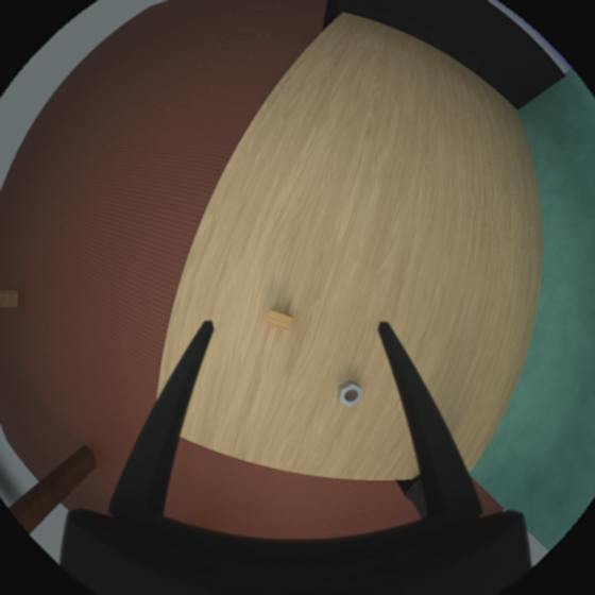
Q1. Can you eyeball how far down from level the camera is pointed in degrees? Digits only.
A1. 87

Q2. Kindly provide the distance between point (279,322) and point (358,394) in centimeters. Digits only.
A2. 15.4

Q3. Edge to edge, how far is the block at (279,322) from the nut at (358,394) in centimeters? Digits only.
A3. 11.4

